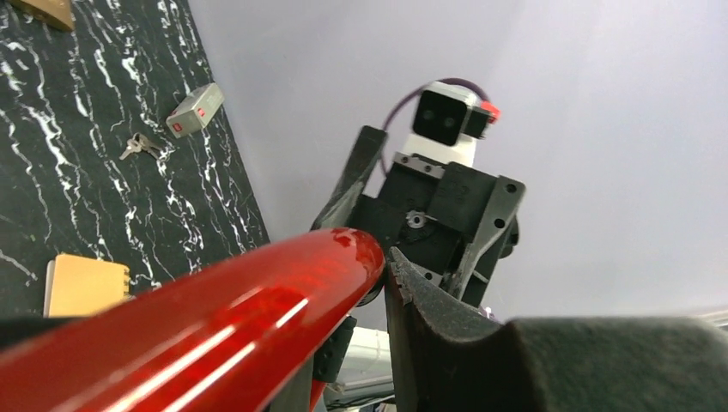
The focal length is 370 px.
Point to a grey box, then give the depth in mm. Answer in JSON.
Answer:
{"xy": [196, 111], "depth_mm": 574}

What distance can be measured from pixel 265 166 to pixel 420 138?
0.553 meters

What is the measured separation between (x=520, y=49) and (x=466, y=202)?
51.7 centimetres

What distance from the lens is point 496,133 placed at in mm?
696

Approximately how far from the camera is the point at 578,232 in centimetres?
70.6

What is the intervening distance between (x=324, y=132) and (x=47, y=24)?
0.454m

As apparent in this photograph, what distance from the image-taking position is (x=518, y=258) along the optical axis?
73.9 cm

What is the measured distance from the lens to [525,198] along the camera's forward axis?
71.1 centimetres

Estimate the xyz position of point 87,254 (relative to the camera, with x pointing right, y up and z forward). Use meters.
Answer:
(-0.288, -0.048, 0.392)

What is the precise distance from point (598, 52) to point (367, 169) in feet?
1.956

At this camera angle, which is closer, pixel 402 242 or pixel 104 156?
pixel 402 242

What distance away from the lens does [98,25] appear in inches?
19.78

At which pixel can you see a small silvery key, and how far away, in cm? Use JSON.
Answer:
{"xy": [138, 147], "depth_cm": 50.6}

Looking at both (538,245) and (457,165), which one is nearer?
(457,165)

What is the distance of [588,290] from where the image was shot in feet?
2.379

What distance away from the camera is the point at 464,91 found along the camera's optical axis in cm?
29.6

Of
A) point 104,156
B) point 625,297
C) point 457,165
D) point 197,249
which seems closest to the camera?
point 457,165

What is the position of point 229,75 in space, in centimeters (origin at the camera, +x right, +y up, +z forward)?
(-27.3, 28.8, 79.1)

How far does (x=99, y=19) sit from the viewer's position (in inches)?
20.01
